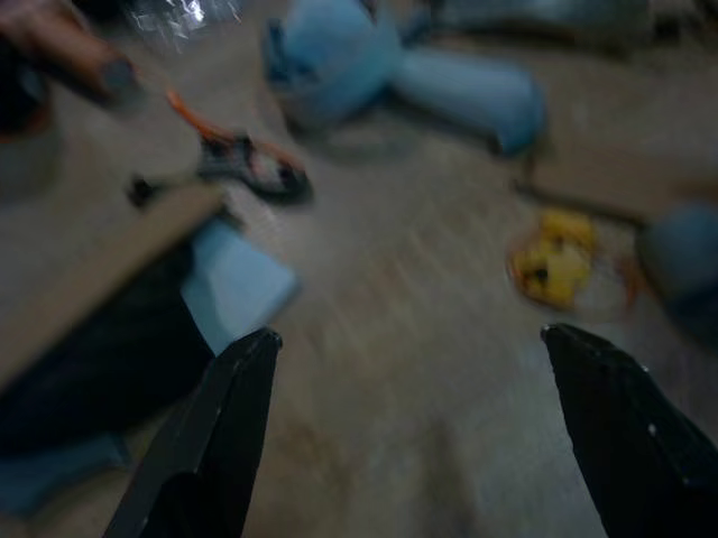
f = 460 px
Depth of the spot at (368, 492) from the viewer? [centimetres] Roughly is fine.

18 centimetres

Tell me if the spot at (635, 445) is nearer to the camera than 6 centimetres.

No

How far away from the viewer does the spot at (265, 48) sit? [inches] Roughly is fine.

10 inches

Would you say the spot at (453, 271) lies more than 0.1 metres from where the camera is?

Yes

